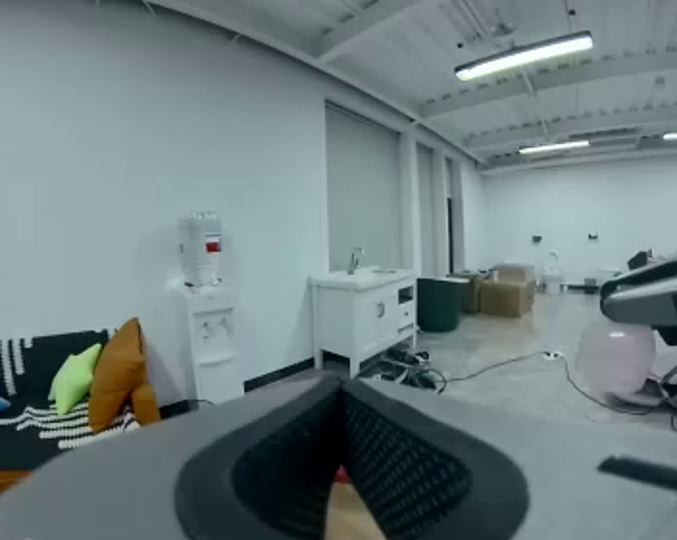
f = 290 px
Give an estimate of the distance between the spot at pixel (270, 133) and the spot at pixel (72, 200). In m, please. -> Around 1.51 m.
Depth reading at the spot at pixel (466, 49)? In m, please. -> Around 2.35 m.
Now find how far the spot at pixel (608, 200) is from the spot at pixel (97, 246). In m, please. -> Around 7.47 m.
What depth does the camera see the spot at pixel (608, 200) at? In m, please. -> Around 4.38 m.
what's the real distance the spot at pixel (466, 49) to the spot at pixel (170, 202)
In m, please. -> Around 3.12 m.
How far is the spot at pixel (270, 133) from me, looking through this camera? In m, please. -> Around 2.17 m.
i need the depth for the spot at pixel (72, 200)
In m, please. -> Around 1.23 m.
